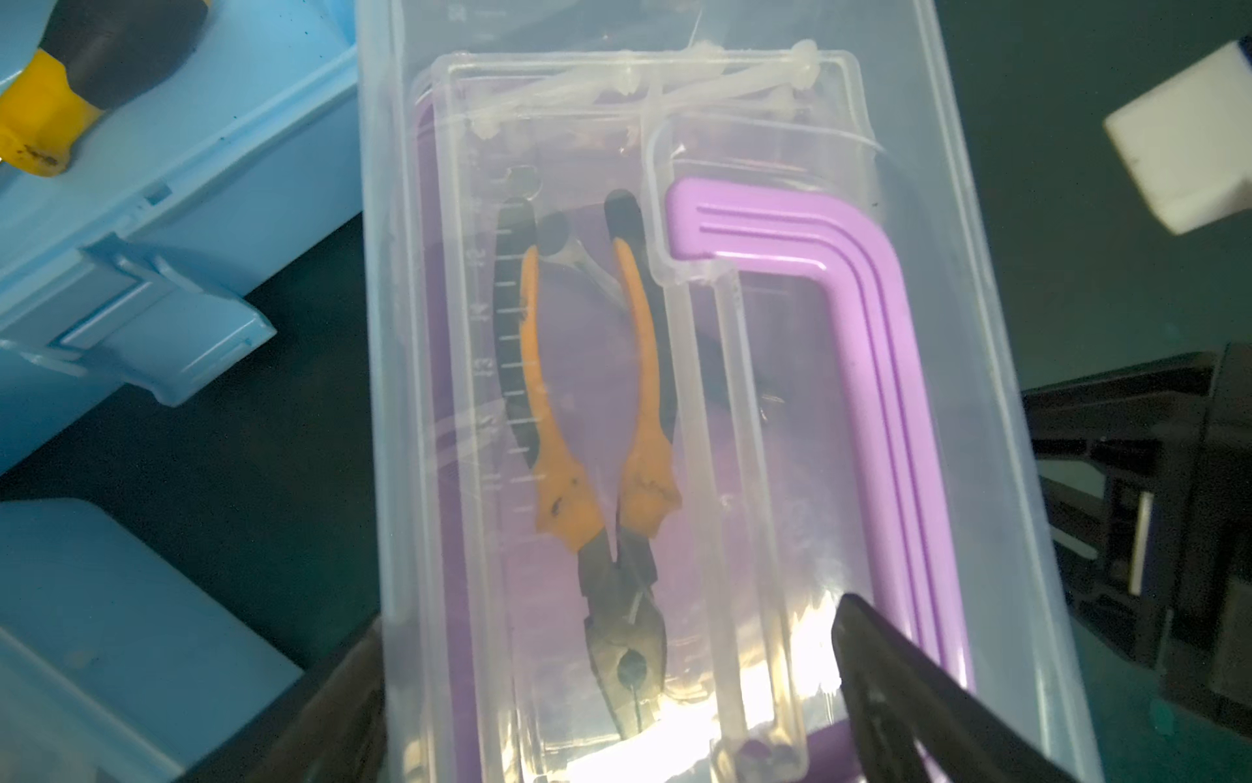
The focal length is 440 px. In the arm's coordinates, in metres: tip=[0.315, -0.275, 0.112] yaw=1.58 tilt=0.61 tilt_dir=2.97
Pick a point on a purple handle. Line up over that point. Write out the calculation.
Purple handle: at (797, 235)
Spot straight below the gripper: (600, 560)
Error right in the picture ≈ 0.046 m
Error up in the picture ≈ 0.087 m
Picture right, in the arm's axes = (cos(yaw), sin(yaw)) = (cos(1.58), sin(1.58)) = (-0.009, 1.000)
Picture up, in the arm's axes = (-sin(yaw), cos(yaw)) = (-1.000, -0.009)
Move = error right × picture right + error up × picture up = 0.046 × (-0.009, 1.000) + 0.087 × (-1.000, -0.009) = (-0.087, 0.045) m
New position = tip + move = (0.315, -0.275) + (-0.087, 0.045) = (0.228, -0.230) m
Length of the move = √((-0.087)² + 0.045²) = 0.098 m
Lined up already (within 0.02 m)? 0.098 ≥ 0.02, so no
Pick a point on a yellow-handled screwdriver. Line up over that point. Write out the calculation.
Yellow-handled screwdriver: at (111, 50)
Spot straight below the gripper: (600, 560)
Error right in the picture ≈ -0.208 m
Error up in the picture ≈ 0.198 m
Picture right, in the arm's axes = (cos(yaw), sin(yaw)) = (cos(1.58), sin(1.58)) = (-0.009, 1.000)
Picture up, in the arm's axes = (-sin(yaw), cos(yaw)) = (-1.000, -0.009)
Move = error right × picture right + error up × picture up = -0.208 × (-0.009, 1.000) + 0.198 × (-1.000, -0.009) = (-0.196, -0.210) m
New position = tip + move = (0.315, -0.275) + (-0.196, -0.210) = (0.119, -0.485) m
Length of the move = √((-0.196)² + (-0.210)²) = 0.287 m
Lined up already (within 0.02 m)? 0.287 ≥ 0.02, so no
